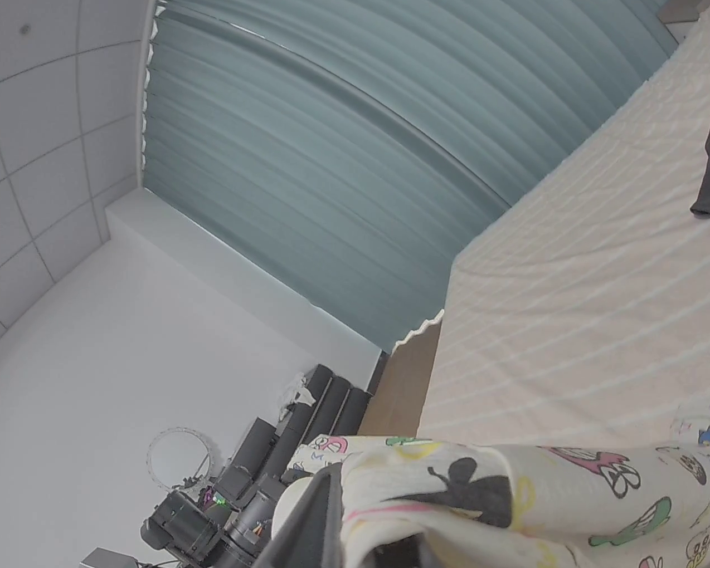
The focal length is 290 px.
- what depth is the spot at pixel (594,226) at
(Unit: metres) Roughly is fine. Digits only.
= 0.65
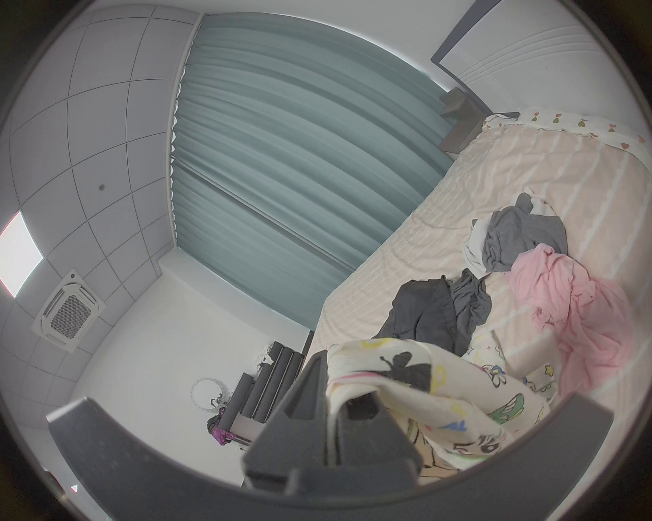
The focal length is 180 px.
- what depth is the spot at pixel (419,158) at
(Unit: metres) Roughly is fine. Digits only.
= 1.07
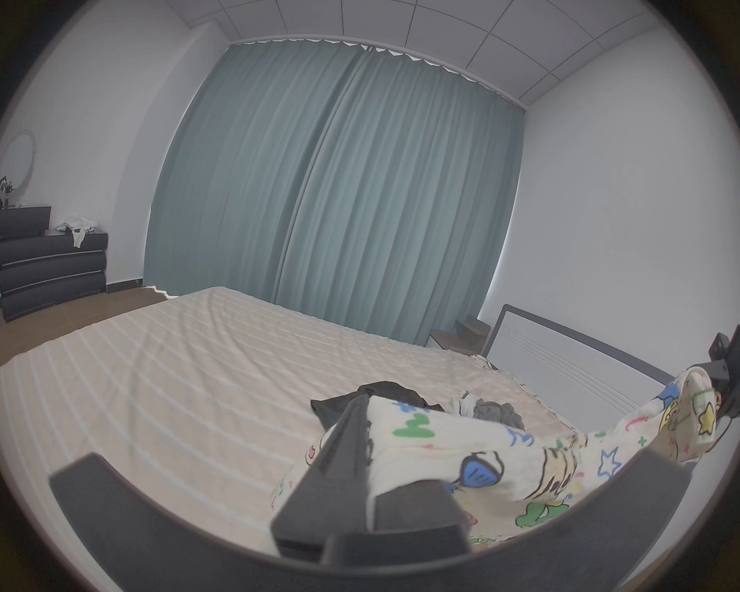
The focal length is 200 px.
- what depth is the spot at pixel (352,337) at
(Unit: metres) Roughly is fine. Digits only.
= 1.11
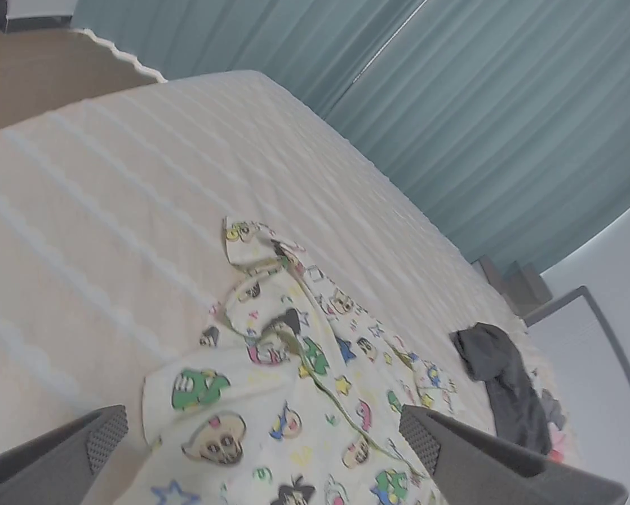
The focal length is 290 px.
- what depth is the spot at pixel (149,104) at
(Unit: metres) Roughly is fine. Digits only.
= 0.44
